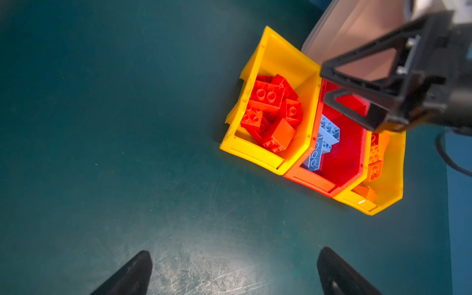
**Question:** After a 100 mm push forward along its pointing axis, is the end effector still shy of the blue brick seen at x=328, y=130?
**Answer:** Yes

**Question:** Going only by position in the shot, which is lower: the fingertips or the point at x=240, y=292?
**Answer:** The point at x=240, y=292

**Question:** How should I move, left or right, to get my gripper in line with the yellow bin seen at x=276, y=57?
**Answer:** Right

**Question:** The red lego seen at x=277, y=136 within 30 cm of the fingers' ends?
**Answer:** Yes

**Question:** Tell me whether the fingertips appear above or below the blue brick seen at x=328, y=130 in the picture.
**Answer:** Below

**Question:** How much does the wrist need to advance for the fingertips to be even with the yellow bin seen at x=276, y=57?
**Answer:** Around 24.6 cm

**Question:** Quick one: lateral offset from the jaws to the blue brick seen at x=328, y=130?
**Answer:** Right 18.5 cm

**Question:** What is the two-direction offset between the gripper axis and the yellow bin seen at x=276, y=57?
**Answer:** Right 7.4 cm / up 10.5 cm

